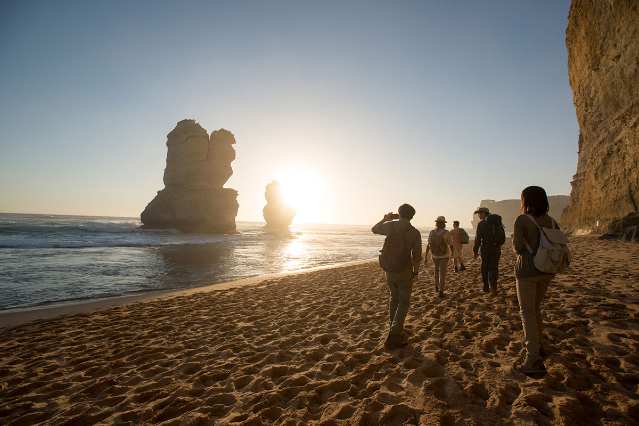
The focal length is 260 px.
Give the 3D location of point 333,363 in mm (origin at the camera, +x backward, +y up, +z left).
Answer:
(-3564, -2076, -195)

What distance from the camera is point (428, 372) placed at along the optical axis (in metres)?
3.14

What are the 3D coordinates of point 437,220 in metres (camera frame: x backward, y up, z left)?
(-6.58, -0.20, -3.00)

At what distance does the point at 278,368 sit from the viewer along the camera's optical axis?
3488mm

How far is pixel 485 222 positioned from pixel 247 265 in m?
12.0

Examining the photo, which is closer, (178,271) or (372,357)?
(372,357)

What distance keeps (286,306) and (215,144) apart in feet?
155

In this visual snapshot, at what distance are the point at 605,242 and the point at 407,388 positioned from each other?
17.7 m

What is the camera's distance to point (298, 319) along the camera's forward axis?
555cm

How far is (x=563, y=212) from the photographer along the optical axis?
2573 cm

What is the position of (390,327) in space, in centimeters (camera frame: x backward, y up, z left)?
(-469, -207, -128)

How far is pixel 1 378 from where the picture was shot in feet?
11.5

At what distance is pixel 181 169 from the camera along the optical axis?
4512cm

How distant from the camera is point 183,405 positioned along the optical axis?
283 cm

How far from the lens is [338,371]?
10.9 feet

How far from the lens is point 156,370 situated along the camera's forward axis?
11.9 feet

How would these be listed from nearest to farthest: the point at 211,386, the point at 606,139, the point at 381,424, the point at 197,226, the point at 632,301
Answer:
the point at 381,424, the point at 211,386, the point at 632,301, the point at 606,139, the point at 197,226

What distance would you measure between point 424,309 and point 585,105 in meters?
25.9

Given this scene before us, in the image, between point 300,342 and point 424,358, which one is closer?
point 424,358

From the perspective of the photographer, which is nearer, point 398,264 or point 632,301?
point 398,264

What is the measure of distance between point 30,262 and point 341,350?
17442mm

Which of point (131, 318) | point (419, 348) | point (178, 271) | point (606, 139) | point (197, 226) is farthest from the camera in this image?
point (197, 226)

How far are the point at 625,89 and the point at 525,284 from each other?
21.8 metres
